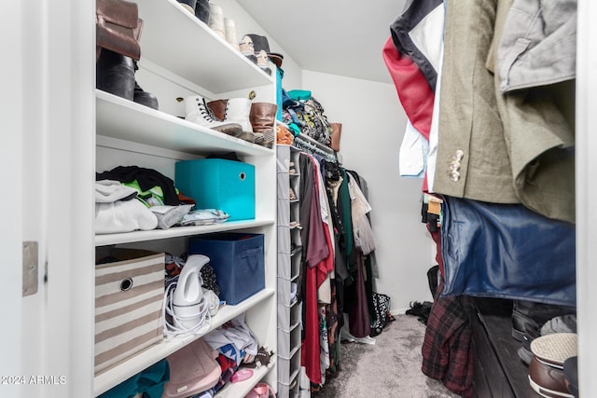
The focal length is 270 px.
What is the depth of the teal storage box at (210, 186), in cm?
116.8
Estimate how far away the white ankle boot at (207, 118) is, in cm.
104.5
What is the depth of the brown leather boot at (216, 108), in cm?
120.1
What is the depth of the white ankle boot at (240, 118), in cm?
115.8
